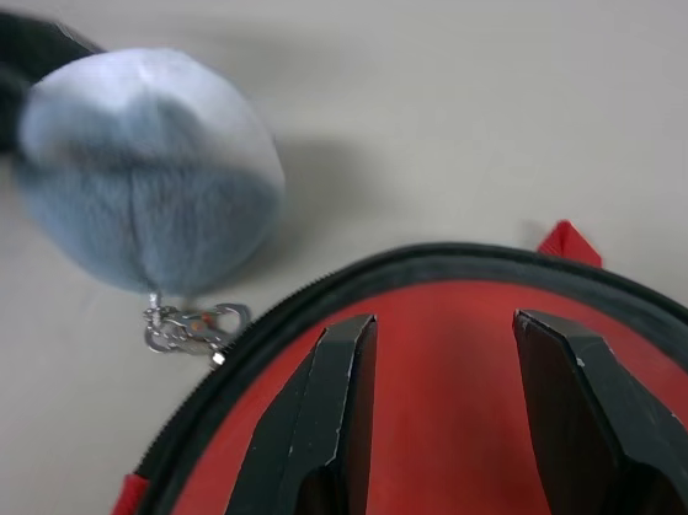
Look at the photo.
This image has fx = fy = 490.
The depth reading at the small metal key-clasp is 6 inches.
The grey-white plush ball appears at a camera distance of 5 inches.
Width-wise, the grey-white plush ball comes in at 3 inches.
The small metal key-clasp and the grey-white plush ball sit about 2 inches from each other.
